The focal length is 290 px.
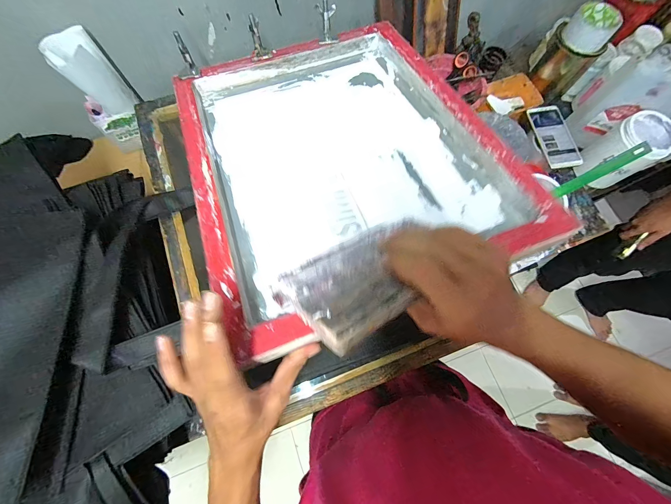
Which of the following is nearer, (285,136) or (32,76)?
(285,136)

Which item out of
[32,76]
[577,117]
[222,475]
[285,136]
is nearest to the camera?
[222,475]

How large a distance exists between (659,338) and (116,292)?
212.9cm

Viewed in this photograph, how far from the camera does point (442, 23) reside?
2.095 ft

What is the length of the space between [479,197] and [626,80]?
0.495 meters

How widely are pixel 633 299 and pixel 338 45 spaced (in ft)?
4.488

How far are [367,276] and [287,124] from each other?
0.352 m

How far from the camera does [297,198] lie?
1.339 ft

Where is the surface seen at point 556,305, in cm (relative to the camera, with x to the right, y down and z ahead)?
(107.5, 26.2, 141.1)

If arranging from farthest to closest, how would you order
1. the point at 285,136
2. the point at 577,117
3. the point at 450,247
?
the point at 577,117 > the point at 285,136 > the point at 450,247

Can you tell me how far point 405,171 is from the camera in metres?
0.411

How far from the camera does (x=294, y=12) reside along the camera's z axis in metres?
0.591

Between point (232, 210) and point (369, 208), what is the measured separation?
18.7 cm

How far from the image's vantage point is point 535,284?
4.380 ft

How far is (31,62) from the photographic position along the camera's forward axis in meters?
0.555

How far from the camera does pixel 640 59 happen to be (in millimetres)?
532

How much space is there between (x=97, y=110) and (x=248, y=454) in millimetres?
683

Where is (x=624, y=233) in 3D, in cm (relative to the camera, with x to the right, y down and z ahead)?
(77.0, -4.9, 77.2)

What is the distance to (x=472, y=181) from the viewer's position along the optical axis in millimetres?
394

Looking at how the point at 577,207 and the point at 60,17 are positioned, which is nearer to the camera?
the point at 60,17

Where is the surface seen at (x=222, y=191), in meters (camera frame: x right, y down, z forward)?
(-0.161, -0.087, 0.413)

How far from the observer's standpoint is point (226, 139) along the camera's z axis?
0.466 meters

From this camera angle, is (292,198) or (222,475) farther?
(292,198)
